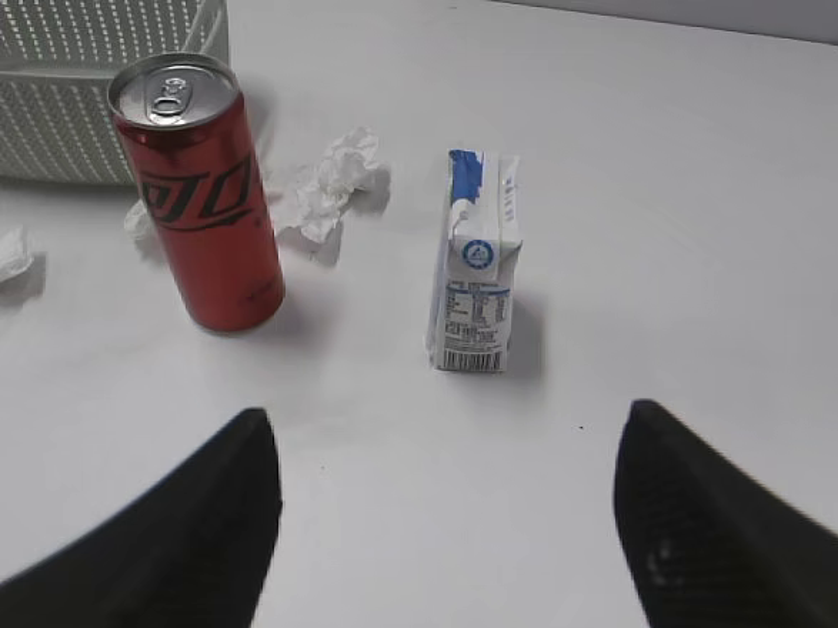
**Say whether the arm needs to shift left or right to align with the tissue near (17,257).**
left

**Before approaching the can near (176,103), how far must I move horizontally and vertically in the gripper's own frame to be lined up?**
11.2cm left and 3.2cm up

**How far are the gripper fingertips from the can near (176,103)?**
24.0cm

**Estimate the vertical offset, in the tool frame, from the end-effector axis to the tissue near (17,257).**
6.2cm down

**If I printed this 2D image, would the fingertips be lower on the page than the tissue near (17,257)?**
yes

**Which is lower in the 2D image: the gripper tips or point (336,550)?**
point (336,550)

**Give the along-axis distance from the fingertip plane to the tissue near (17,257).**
28.4cm

